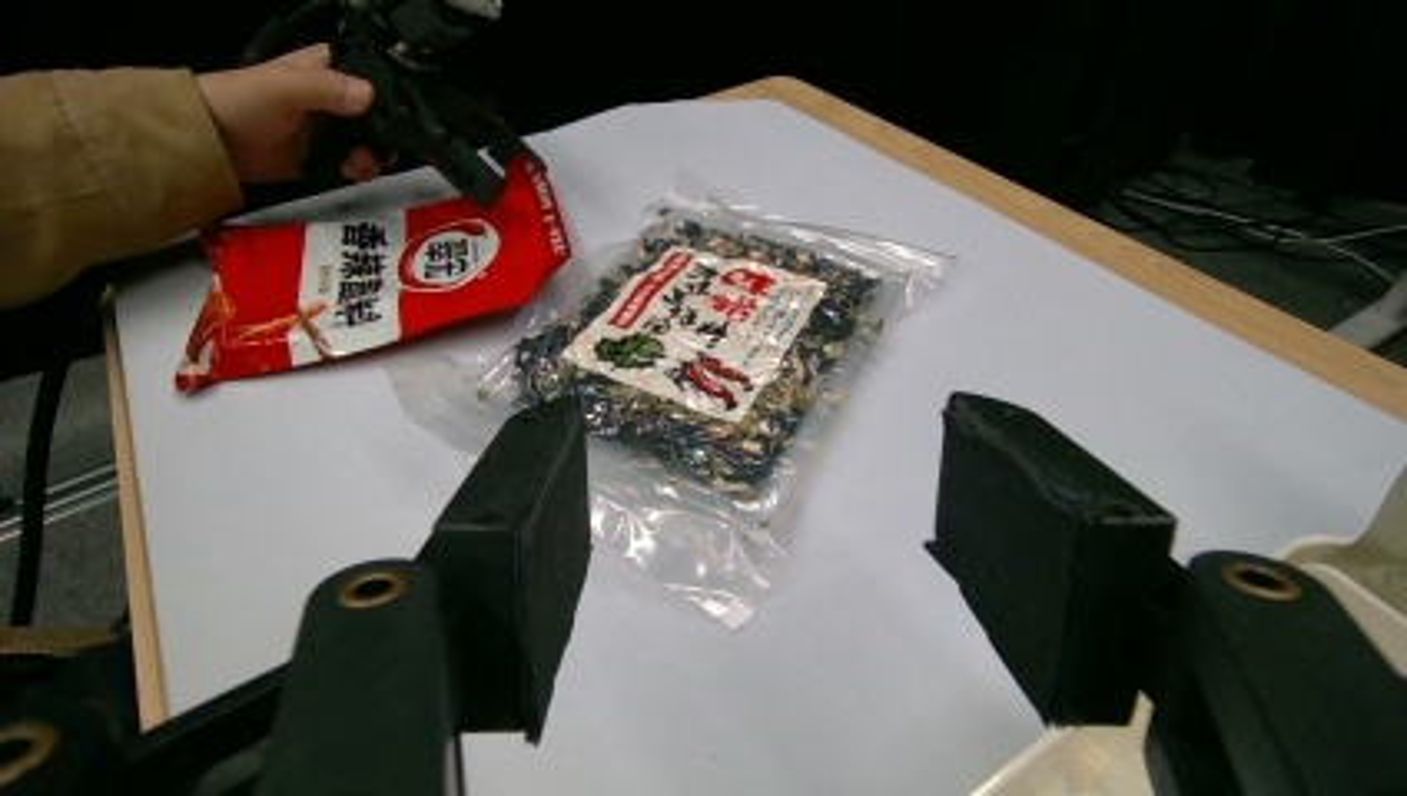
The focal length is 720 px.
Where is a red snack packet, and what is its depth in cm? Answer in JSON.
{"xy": [330, 290], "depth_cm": 42.4}
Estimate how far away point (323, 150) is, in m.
0.452
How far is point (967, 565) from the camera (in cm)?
9.1
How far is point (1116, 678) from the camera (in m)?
0.072
